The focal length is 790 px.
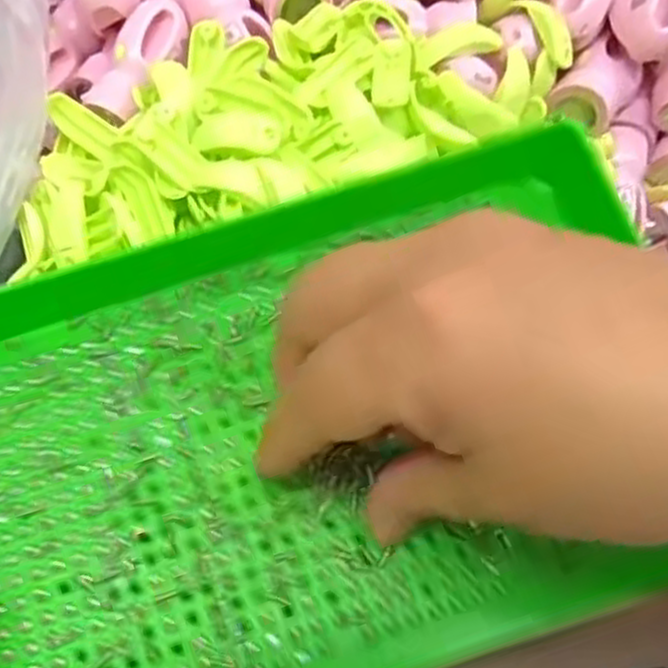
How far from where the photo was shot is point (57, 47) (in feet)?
1.297

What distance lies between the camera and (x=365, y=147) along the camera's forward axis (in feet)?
1.114

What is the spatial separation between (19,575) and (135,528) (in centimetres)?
3.9

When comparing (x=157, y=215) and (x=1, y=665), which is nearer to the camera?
(x=1, y=665)

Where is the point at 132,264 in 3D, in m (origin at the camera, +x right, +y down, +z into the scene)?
(-0.071, -0.024, 0.275)

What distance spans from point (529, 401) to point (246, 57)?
240mm

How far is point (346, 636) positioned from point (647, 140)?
0.969ft

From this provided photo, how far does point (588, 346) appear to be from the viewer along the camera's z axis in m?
0.160

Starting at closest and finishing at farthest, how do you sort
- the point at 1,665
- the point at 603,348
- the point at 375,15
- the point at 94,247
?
the point at 603,348, the point at 1,665, the point at 94,247, the point at 375,15

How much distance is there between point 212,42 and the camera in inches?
13.91

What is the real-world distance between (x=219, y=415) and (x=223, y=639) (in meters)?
0.071

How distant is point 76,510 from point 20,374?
0.171ft

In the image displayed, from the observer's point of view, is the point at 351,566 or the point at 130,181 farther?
the point at 130,181

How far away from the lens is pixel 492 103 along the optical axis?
362 millimetres

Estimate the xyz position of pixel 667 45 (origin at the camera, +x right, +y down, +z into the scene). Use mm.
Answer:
(144, -124, 383)

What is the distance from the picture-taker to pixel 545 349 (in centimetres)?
16.2

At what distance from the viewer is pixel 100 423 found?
0.252 metres

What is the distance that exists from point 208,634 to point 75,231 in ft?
0.593

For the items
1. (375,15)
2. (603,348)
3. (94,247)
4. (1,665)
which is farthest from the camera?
(375,15)

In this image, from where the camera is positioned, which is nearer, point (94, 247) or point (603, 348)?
point (603, 348)

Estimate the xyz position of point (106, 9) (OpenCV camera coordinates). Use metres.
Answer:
(-0.106, -0.148, 0.375)

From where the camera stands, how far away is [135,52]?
37.4 cm

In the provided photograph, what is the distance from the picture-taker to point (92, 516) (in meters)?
0.239
